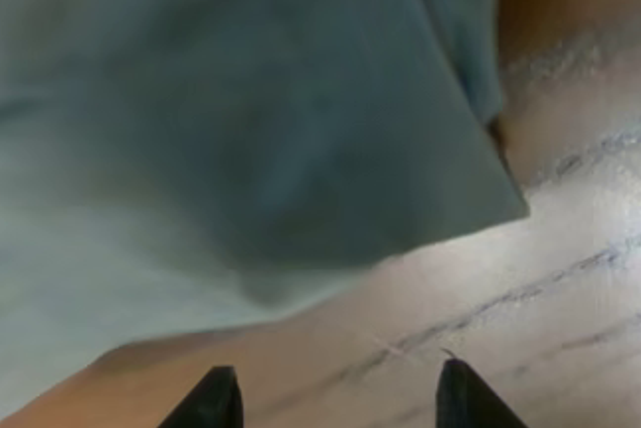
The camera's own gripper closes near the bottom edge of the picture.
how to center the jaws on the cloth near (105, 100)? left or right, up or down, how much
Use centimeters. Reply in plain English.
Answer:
Along its own axes, the gripper should go toward the cloth by 4.5 centimetres left and 3.3 centimetres up.
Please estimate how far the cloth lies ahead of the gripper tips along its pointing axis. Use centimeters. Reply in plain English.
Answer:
Projected onto the approach axis, the distance from the fingertips to the cloth comes to 4.8 centimetres.
